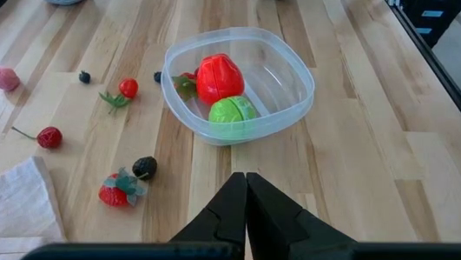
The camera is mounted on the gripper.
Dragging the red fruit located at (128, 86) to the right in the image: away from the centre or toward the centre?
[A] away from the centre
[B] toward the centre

B

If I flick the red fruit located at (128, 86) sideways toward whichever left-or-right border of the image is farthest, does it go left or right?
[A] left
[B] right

B

